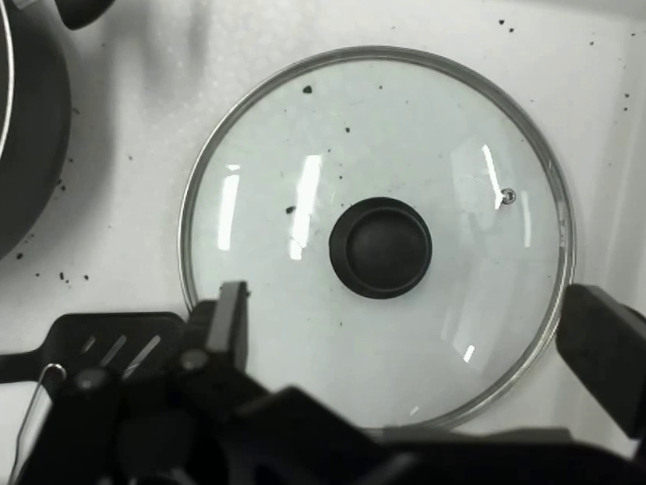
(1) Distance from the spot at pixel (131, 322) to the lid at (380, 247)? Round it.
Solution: About 17 cm apart.
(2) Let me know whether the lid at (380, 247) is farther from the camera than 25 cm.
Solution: yes
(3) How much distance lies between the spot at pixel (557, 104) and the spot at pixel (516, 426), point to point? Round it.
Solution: About 22 cm.
